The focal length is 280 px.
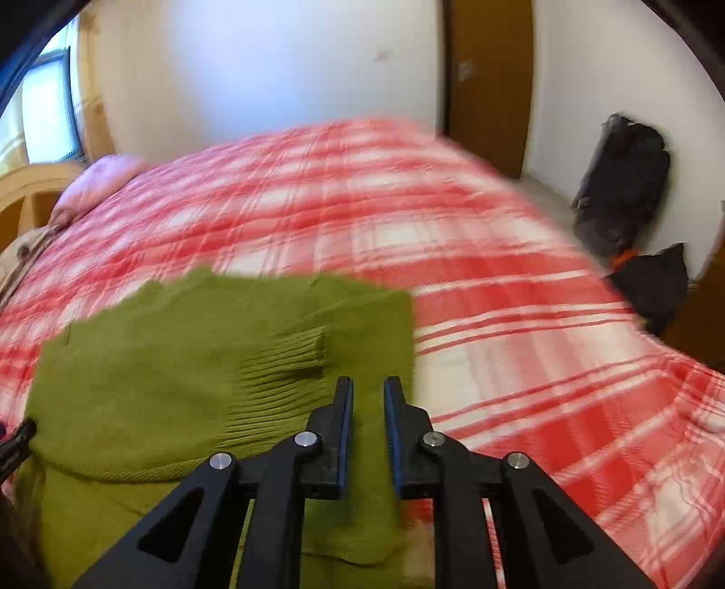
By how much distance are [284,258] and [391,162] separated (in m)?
0.30

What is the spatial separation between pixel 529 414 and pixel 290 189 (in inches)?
15.84

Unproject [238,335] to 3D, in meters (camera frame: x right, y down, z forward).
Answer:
(-0.085, 0.016, 0.173)

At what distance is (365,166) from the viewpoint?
42.8 cm

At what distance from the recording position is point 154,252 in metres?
0.29

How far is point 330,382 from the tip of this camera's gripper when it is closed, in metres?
0.03

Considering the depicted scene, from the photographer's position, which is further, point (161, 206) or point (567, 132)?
point (567, 132)

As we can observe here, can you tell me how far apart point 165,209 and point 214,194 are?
118 millimetres

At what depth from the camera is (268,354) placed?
0.16m

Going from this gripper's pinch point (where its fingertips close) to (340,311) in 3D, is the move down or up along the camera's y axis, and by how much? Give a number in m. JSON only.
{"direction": "up", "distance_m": 0.037}

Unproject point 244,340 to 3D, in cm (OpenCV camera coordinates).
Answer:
(-7.8, 1.8, 16.9)

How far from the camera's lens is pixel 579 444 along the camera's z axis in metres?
0.11

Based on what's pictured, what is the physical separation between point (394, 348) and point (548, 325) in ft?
0.40

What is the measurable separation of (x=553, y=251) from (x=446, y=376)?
0.20 metres

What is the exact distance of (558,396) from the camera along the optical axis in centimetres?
13.6

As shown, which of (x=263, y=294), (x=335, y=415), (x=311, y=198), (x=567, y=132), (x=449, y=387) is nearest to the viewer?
(x=335, y=415)

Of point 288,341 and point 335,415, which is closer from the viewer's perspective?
point 335,415

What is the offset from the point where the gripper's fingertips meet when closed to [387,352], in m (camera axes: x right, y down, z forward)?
(0.011, -0.014, 0.027)

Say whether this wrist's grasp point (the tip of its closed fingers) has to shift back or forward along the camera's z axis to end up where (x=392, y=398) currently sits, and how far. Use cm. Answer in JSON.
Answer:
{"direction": "back", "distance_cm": 2.7}

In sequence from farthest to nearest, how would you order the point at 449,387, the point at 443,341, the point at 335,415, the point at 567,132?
the point at 567,132
the point at 443,341
the point at 449,387
the point at 335,415

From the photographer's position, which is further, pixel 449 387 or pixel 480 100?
pixel 480 100

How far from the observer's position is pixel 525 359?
0.16m

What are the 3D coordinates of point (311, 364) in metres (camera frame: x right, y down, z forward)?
(-0.029, 0.028, 0.148)

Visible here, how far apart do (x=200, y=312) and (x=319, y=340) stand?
0.12 m

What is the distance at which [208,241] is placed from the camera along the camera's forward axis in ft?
0.96

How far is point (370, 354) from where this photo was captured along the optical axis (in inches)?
6.11

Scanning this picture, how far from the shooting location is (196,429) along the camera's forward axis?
0.13 meters
